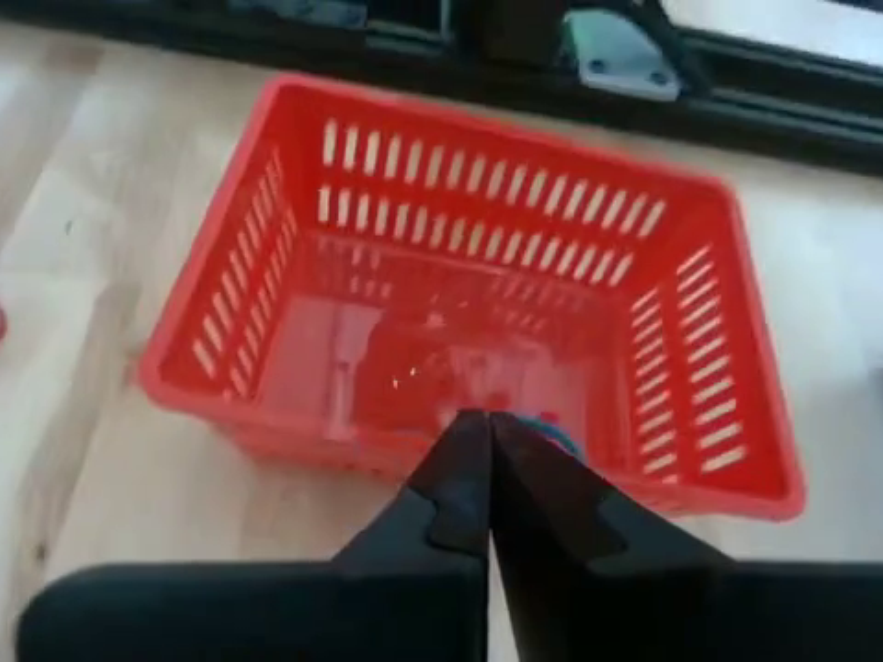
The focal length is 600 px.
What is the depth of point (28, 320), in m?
0.18
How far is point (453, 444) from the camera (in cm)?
9.0
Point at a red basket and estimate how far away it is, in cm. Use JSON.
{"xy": [449, 263], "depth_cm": 22.3}
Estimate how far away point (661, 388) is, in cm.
19.3
